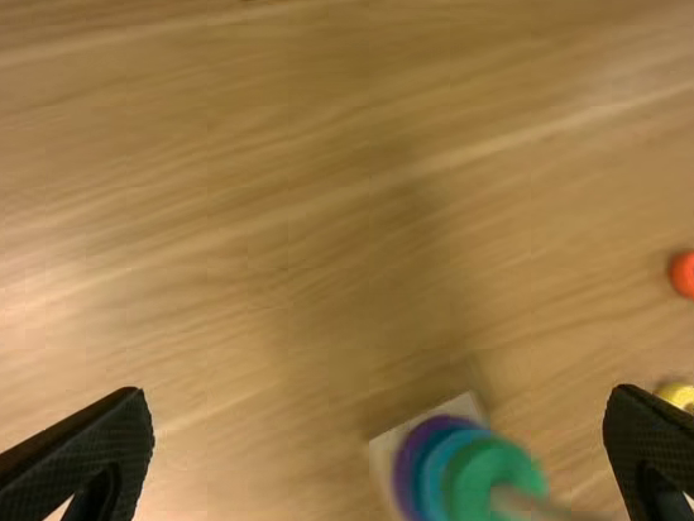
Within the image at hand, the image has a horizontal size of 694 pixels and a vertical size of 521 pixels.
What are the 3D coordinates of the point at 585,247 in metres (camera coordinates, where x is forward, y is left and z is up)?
(0.416, -0.207, 0.011)

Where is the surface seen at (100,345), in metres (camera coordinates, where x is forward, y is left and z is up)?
(0.327, 0.158, -0.055)

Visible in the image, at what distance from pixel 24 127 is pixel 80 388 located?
0.186 meters

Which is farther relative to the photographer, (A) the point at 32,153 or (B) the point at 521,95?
(B) the point at 521,95

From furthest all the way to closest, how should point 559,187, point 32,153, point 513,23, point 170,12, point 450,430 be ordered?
point 513,23 → point 559,187 → point 170,12 → point 32,153 → point 450,430

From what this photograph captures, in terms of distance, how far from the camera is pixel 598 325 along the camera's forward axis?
1.311 ft

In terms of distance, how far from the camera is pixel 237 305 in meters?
0.349

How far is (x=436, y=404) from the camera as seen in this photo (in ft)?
1.174

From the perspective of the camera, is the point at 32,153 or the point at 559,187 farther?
the point at 559,187

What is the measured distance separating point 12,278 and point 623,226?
0.477m

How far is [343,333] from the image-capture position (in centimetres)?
35.8

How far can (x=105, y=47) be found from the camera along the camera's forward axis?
14.86 inches

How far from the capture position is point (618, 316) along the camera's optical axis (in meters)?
0.406

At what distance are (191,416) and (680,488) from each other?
309 millimetres

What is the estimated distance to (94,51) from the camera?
37.5 centimetres

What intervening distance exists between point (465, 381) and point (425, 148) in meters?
0.190

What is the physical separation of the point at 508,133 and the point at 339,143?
0.510 ft

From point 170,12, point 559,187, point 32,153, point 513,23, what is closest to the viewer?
point 32,153

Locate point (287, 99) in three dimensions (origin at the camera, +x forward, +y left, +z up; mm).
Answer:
(396, 47, 130)

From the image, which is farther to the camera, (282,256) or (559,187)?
(559,187)

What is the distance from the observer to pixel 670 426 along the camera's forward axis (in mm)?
67

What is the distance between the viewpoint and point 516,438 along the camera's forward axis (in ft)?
1.190

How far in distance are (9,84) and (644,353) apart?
53.0 centimetres
